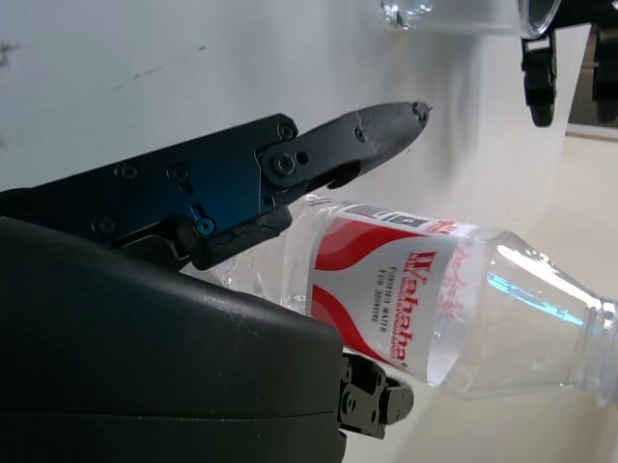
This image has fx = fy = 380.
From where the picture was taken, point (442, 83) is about 290 millimetres away.
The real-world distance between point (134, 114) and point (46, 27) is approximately 32 millimetres.
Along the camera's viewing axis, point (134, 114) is 130 millimetres out.
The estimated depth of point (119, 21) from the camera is 117 millimetres.
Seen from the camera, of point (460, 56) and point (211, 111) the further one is point (460, 56).
